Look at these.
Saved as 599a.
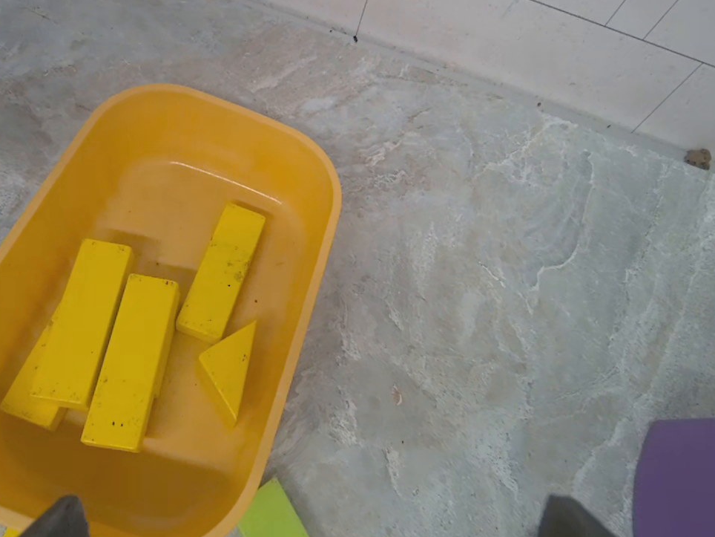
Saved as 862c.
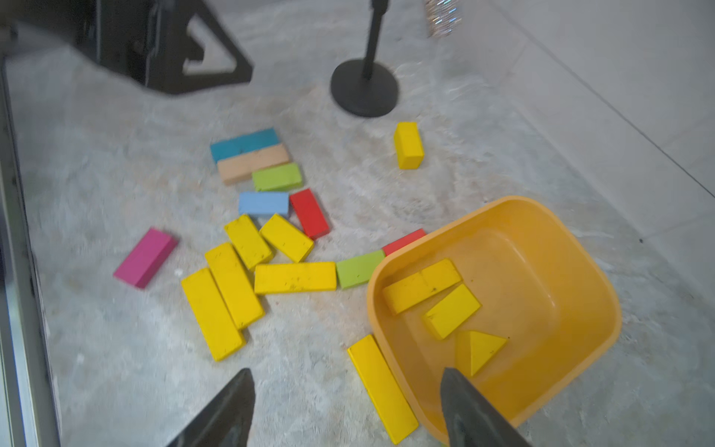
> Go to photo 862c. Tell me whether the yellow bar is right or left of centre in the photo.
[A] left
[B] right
A
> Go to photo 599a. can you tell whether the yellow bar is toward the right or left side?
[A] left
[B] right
A
